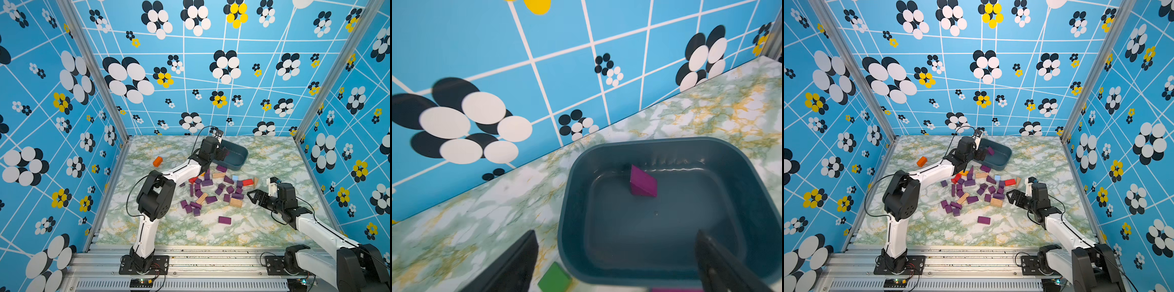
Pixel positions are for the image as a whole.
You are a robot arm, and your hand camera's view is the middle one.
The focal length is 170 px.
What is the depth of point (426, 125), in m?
0.249
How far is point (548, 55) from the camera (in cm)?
26.2
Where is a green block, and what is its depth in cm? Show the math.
Pixel: (554, 282)
Edges: (543, 275), (565, 291)
Size in pixels = sqrt((565 - 543)**2 + (291 - 275)**2) = 27 px
Actual size ~ 3.5 cm
Depth = focal length * actual size / size in pixels = 170 * 3.5 / 27 = 22.0 cm
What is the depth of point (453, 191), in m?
0.331
